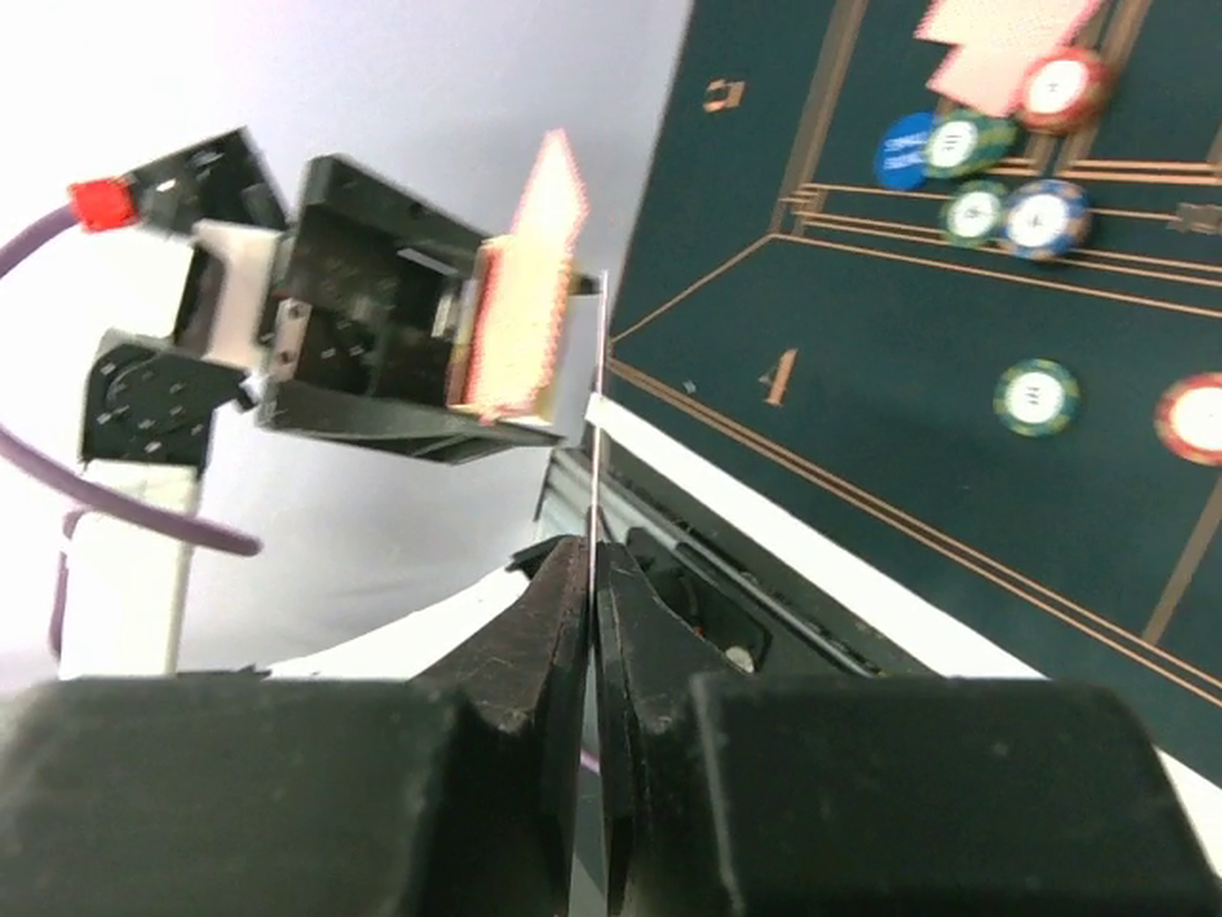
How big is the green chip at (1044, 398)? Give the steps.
Physical size ≈ 4.1 cm
Edge pixels: (995, 398), (1079, 398)
Apparent size = 1079 - 995 = 84 px
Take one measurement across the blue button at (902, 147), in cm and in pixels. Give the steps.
Physical size ≈ 4.6 cm
Edge pixels: (896, 187), (908, 116)
Apparent size = sqrt((908 - 896)^2 + (187 - 116)^2) = 72 px
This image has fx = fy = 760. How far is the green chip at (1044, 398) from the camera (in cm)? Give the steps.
Distance = focal length * physical size / apparent size = 760 * 4.1 / 84 = 37.1 cm
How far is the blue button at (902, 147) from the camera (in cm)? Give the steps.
Distance = focal length * physical size / apparent size = 760 * 4.6 / 72 = 48.6 cm
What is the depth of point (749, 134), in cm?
62.3
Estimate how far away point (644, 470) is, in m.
0.718
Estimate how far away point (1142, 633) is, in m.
0.347
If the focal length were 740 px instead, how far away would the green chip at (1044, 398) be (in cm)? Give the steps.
Distance = focal length * physical size / apparent size = 740 * 4.1 / 84 = 36.1 cm
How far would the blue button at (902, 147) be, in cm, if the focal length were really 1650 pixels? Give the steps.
Distance = focal length * physical size / apparent size = 1650 * 4.6 / 72 = 105.4 cm
